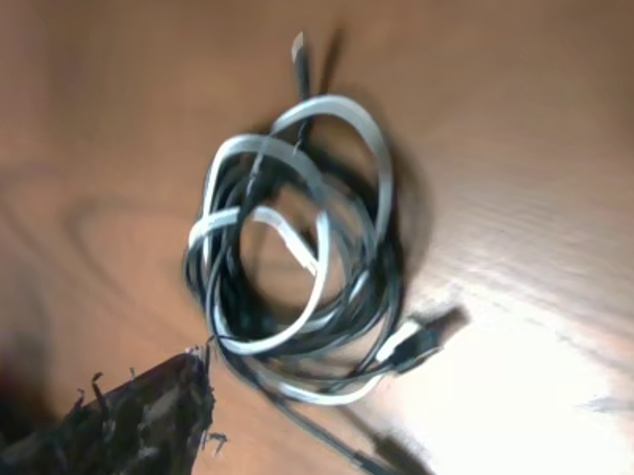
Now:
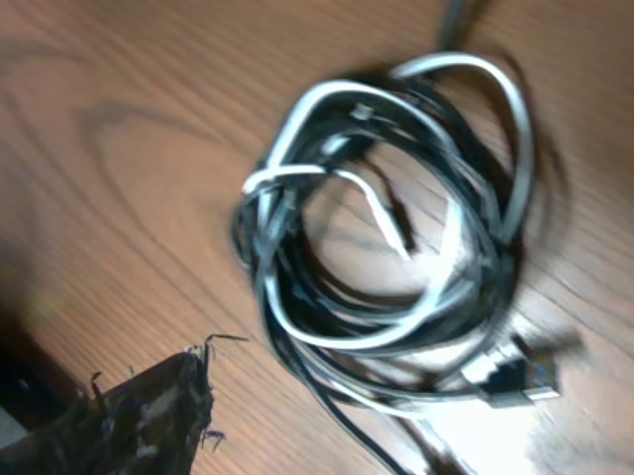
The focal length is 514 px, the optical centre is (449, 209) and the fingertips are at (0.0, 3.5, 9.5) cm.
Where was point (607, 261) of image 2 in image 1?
[471, 238]
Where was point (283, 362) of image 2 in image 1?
[241, 377]
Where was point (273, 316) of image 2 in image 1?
[219, 336]
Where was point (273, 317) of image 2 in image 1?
[220, 337]
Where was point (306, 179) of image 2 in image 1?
[232, 220]
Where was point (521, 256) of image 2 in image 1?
[401, 249]
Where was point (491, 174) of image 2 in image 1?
[360, 189]
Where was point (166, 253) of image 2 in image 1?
[147, 314]
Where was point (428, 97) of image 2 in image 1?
[304, 135]
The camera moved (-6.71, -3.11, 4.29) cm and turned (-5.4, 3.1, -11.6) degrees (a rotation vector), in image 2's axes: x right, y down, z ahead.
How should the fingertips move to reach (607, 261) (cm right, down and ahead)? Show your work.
In image 1: (471, 238)
Lens distortion: small
Corrected for the turn = (471, 238) rotated by (5.4, -3.1, 11.6) degrees = (442, 191)
Shift in x = 442 − 607 = -165 px
Pixels from centre = 442 − 449 = -7 px
Depth = (focal length × move right − pixels from centre × move ahead) ÷ shift = (514 × (-6.71) − (-7) × 4.29) ÷ (-165) = (-3448.94 − (-30.03)) ÷ (-165) = -3418.91 ÷ (-165) = 20.7 cm
Right of the camera = (x − centre x) × depth ÷ focal length = (607 − 449) × 20.7 ÷ 514 = 6.4 cm
Down from the camera = (y − centre y) × depth ÷ focal length = (261 − 209) × 20.7 ÷ 514 = 2.1 cm
From the fingertips = (right, down, depth) − fingertips = (6.4, 2.1, 20.7) − (0.0, 3.5, 9.5) = (6.4, -1.4, 11.2) cm
Between the fingers? no
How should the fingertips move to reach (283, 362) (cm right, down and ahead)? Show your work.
In image 1: (241, 377)
Lens distortion: small
Corrected for the turn = (241, 377) rotated by (5.4, -3.1, 11.6) degrees = (188, 281)
Shift in x = 188 − 283 = -95 px
Pixels from centre = 188 − 449 = -261 px
Depth = (focal length × move right − pixels from centre × move ahead) ÷ shift = (514 × (-6.71) − (-261) × 4.29) ÷ (-95) = (-3448.94 − (-1119.69)) ÷ (-95) = -2329.25 ÷ (-95) = 24.5 cm
Right of the camera = (x − centre x) × depth ÷ focal length = (283 − 449) × 24.5 ÷ 514 = -7.9 cm
Down from the camera = (y − centre y) × depth ÷ focal length = (362 − 209) × 24.5 ÷ 514 = 7.3 cm
From the fingertips = (right, down, depth) − fingertips = (-7.9, 7.3, 24.5) − (0.0, 3.5, 9.5) = (-7.9, 3.8, 15.0) cm
Between the fingers? no
